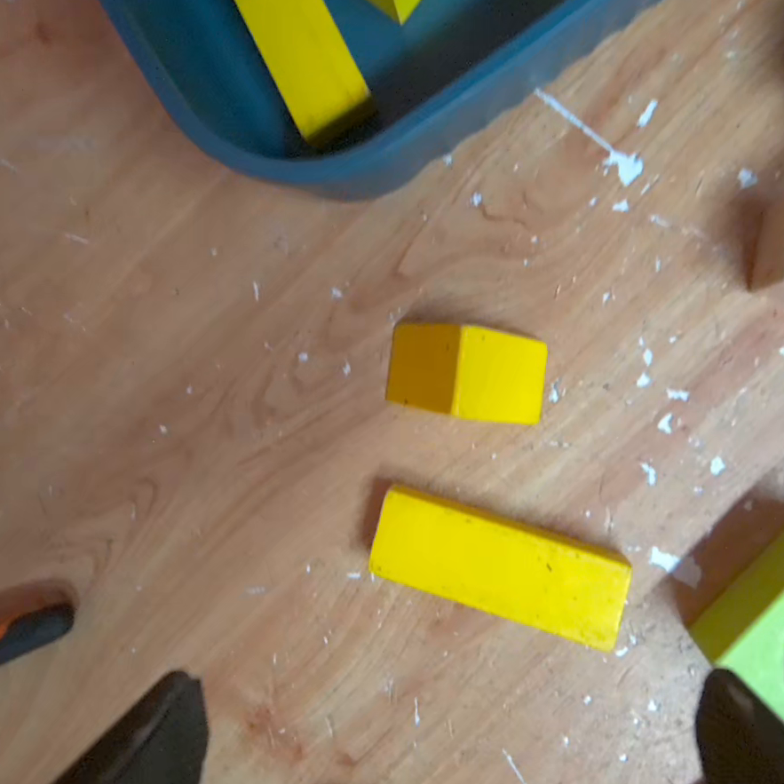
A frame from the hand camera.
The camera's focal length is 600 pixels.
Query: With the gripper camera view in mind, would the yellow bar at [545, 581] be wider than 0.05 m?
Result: No.
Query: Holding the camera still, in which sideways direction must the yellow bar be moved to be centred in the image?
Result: left
